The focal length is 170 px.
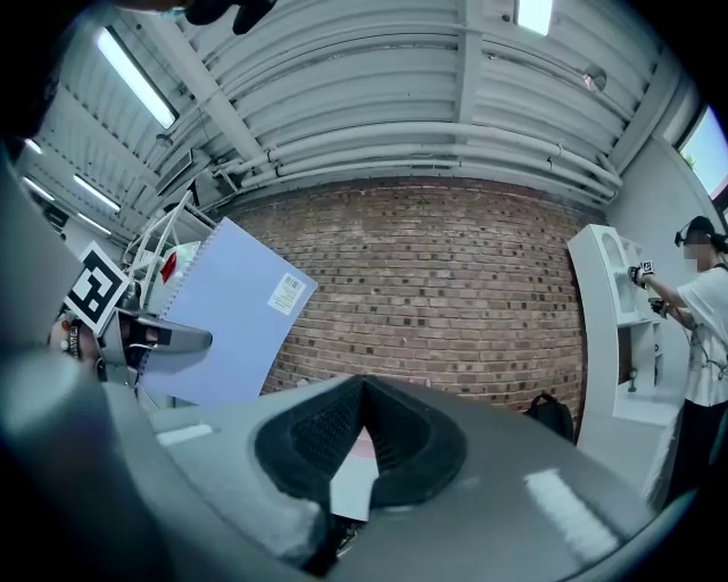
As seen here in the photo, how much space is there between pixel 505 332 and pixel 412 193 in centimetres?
115.2

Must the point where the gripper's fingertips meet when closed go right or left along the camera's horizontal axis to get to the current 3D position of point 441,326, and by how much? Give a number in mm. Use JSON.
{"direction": "right", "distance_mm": 440}

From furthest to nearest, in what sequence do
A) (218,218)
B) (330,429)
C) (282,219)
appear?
1. (218,218)
2. (282,219)
3. (330,429)

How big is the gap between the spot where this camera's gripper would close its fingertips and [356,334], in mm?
881

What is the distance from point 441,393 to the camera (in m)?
0.078

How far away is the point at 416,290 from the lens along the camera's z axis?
974 millimetres

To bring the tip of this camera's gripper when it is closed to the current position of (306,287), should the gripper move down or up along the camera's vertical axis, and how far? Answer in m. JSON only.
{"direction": "up", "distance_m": 0.059}

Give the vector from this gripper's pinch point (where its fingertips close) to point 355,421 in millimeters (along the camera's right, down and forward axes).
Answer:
(2, 27, -16)

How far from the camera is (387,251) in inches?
42.80

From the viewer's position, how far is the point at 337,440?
0.246 feet

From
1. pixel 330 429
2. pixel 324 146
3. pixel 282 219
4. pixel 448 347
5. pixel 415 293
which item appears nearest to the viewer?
pixel 330 429

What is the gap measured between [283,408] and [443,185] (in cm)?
158.4

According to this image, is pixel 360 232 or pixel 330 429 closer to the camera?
pixel 330 429

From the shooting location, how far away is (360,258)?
110.9 centimetres

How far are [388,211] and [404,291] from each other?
0.619 metres

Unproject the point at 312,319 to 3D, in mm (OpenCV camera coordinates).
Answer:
(-318, 184, 1043)

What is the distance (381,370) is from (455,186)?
4.732 feet

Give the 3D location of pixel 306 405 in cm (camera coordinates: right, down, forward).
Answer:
(-2.6, 5.2, 6.7)

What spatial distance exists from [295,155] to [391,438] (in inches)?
66.61

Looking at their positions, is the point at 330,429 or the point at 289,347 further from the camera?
the point at 289,347

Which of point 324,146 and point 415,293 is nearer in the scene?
point 415,293

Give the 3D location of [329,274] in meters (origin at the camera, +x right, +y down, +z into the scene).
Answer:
(-0.223, -0.107, 1.117)

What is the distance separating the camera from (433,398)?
0.242 ft

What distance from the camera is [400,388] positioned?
3.43 inches

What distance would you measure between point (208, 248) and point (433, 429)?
296mm

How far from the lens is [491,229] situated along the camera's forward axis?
3.262 feet

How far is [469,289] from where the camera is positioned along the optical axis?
35.99 inches
